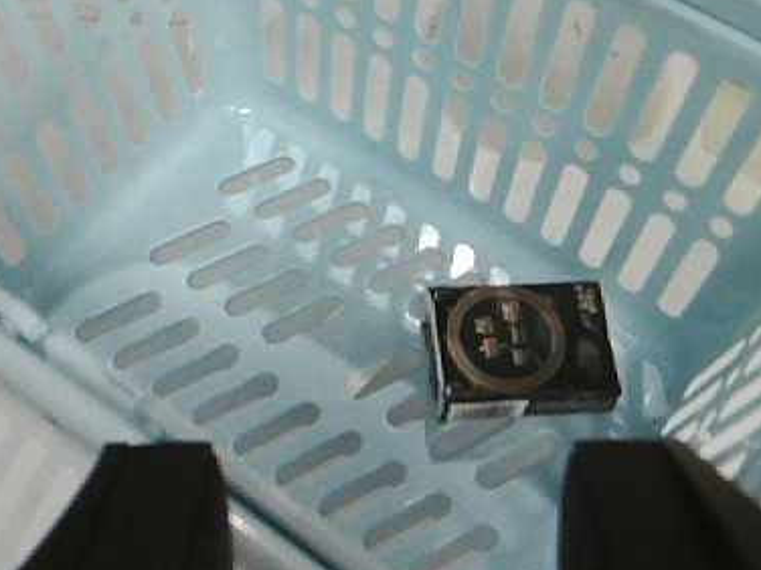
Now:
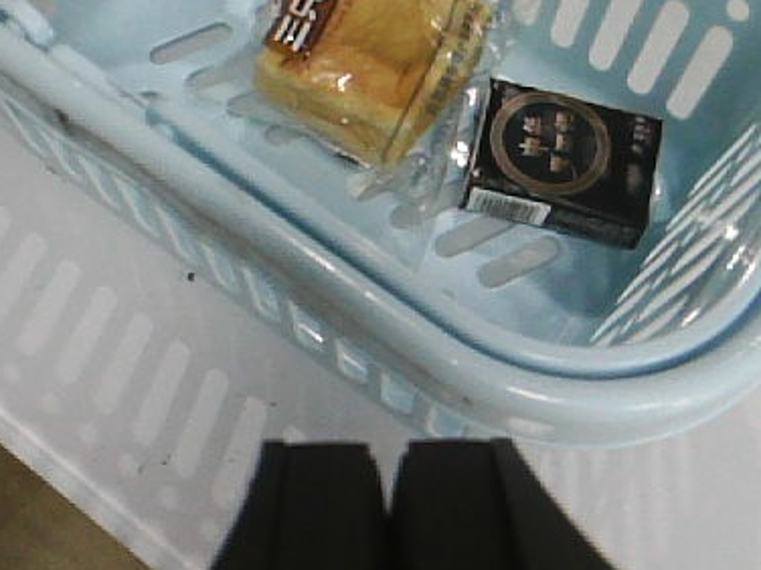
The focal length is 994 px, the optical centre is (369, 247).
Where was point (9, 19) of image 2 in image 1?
[2, 318]
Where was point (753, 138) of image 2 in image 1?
[742, 366]
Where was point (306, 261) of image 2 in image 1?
out of view
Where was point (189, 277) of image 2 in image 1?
hidden
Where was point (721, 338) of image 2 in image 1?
out of view
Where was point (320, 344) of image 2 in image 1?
hidden
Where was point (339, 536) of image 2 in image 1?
on the gripper
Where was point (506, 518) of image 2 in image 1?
on the gripper
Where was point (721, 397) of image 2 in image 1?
out of view
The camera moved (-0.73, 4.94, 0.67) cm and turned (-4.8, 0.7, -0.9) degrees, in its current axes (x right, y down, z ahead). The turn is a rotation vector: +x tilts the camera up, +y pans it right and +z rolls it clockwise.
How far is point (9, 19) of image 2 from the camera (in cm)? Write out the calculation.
Same point in image 1: (2, 318)
Lens distortion: small
Corrected for the turn = (2, 318) rotated by (4.8, -0.7, 0.9) degrees = (-11, 229)
Parallax in y = 229 - 19 = 210 px
Pixels from centre = 229 - 247 = -18 px
Depth = (focal length * move down - pixels from centre * move ahead) / parallax = (994 * 4.94 - (-18) * 0.67) / 210 = (4910.36 - (-12.06)) / 210 = 4922.42 / 210 = 23.4 cm
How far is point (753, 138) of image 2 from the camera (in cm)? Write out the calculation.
Same point in image 1: (742, 366)
Lens distortion: small
Corrected for the turn = (742, 366) rotated by (4.8, -0.7, 0.9) degrees = (725, 288)
Parallax in y = 288 - 138 = 150 px
Pixels from centre = 288 - 247 = 41 px
Depth = (focal length * move down - pixels from centre * move ahead) / parallax = (994 * 4.94 - 41 * 0.67) / 150 = (4910.36 - 27.47) / 150 = 4882.89 / 150 = 32.6 cm
